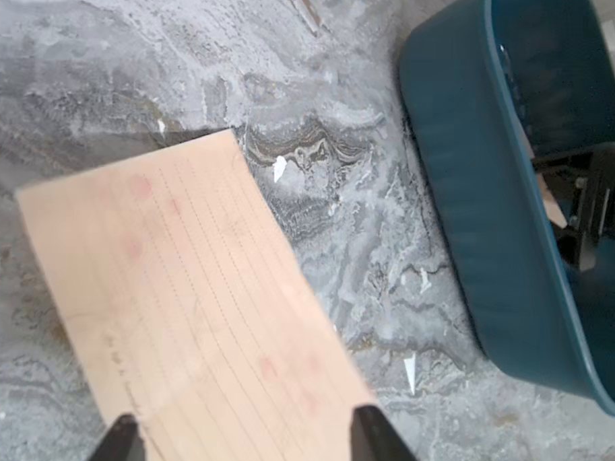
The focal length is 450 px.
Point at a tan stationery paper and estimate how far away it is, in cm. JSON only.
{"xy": [203, 336], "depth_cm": 18.3}
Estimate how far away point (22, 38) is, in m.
0.163
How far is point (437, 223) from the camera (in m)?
0.279
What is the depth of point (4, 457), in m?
0.140
